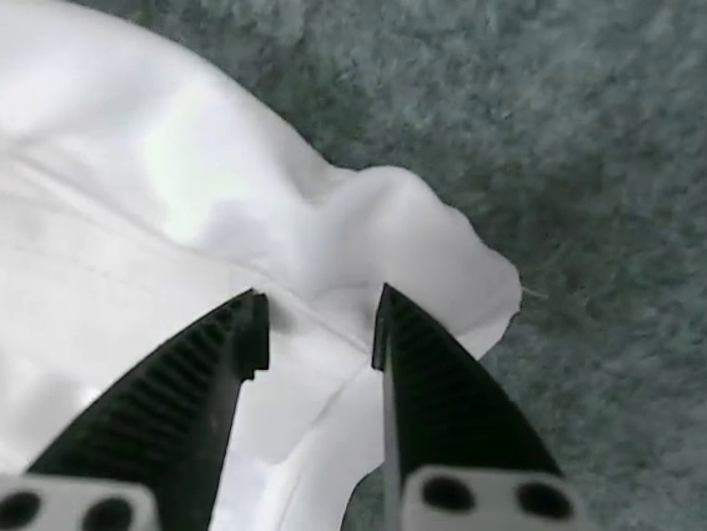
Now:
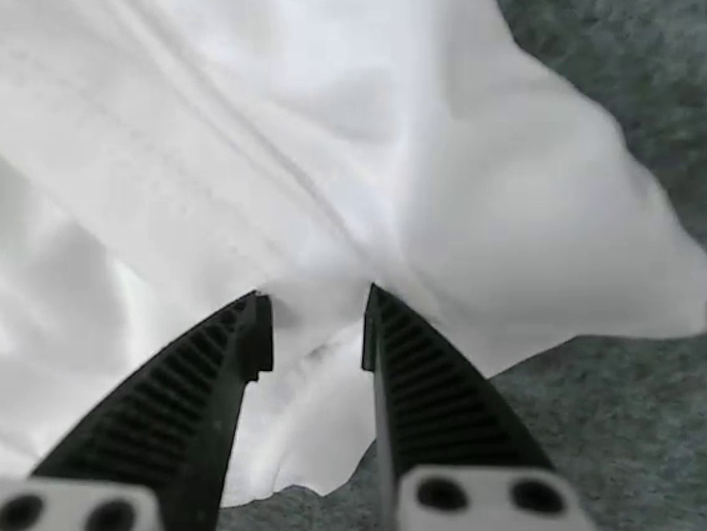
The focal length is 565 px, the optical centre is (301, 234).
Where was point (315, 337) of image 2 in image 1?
[270, 427]
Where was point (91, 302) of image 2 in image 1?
hidden
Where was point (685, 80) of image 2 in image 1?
[469, 172]
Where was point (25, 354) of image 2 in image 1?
hidden
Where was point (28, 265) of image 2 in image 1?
[17, 425]
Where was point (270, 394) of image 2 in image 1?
[249, 486]
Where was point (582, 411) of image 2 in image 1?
hidden
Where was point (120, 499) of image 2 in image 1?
on the gripper
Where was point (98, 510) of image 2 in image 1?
on the gripper
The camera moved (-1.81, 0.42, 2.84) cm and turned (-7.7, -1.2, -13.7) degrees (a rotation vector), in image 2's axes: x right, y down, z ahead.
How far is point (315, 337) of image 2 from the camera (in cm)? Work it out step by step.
In image 1: (270, 427)
Lens distortion: small
Without the rotation = (270, 427) rotated by (7.7, 1.2, 13.7) degrees = (248, 335)
Parallax in x = 248 − 315 = -67 px
Pixels from centre = 248 − 301 = -53 px
Depth = (focal length × move right − pixels from centre × move ahead) ÷ parallax = (565 × (-1.81) − (-53) × 2.84) ÷ (-67) = (-1022.65 − (-150.52)) ÷ (-67) = -872.13 ÷ (-67) = 13.0 cm
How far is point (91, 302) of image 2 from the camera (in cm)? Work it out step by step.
In image 1: hidden, so can't triangulate
Estimated depth ≈ 13.9 cm
